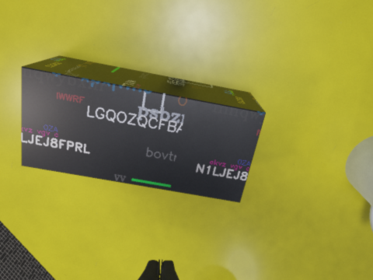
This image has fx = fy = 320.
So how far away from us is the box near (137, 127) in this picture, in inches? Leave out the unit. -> 10.3
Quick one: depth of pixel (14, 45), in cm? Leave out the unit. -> 31.5
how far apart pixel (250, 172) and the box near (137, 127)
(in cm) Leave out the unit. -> 15.7
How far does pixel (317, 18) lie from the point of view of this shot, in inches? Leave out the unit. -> 11.8
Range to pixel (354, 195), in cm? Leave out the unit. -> 36.8
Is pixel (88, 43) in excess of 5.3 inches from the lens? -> Yes.
